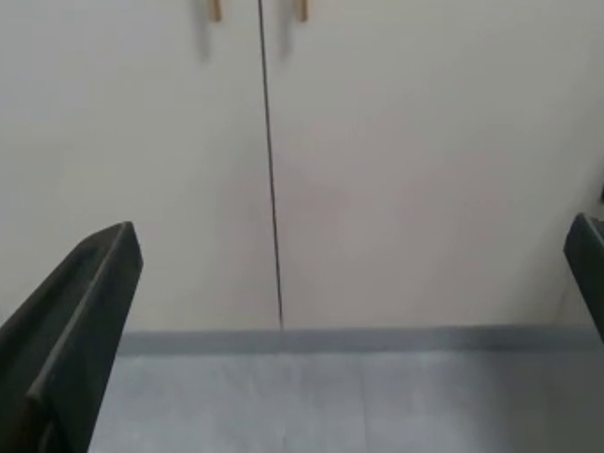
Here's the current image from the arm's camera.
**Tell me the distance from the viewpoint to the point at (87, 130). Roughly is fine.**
63 centimeters.

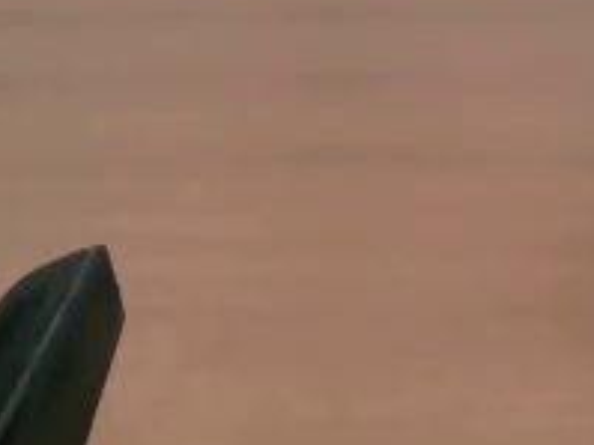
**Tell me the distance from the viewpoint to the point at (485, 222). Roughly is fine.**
50 centimeters.

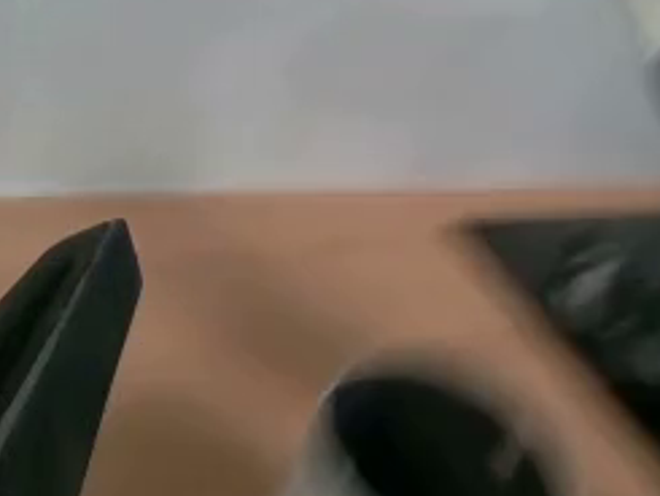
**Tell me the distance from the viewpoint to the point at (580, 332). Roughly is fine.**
89 centimeters.

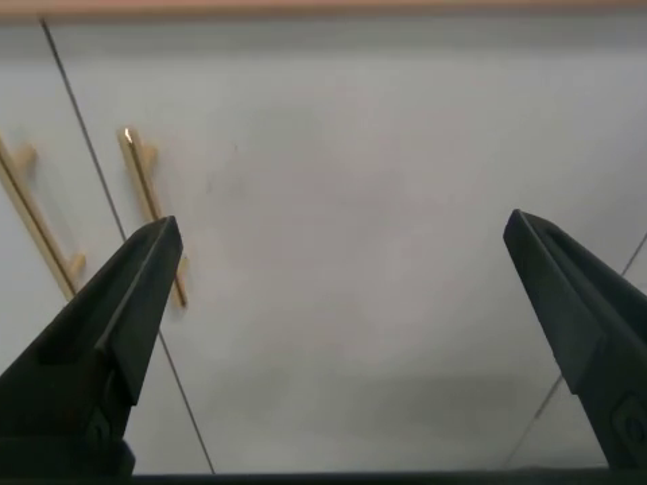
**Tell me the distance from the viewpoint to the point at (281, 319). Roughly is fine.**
36 centimeters.

